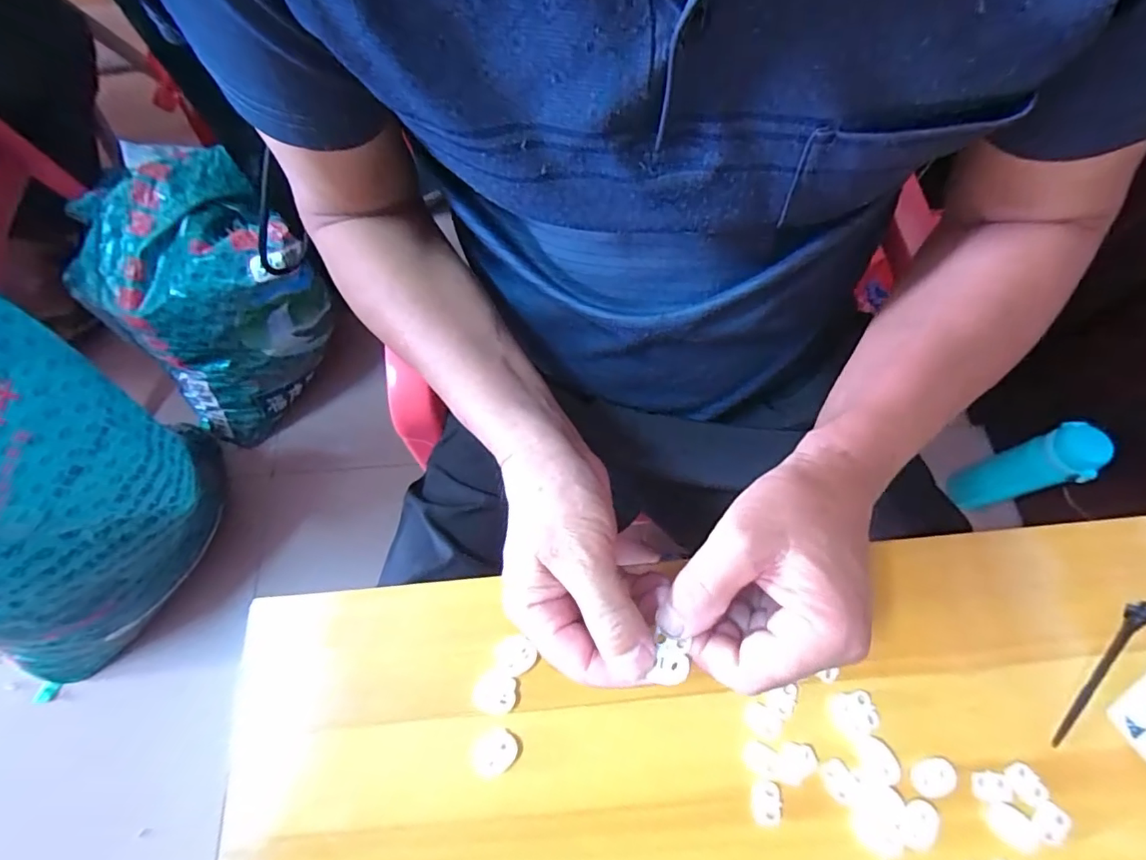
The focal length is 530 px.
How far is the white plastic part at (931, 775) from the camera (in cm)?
28.1
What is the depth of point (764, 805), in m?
0.276
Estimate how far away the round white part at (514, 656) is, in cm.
30.6
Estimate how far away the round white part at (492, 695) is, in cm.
29.9
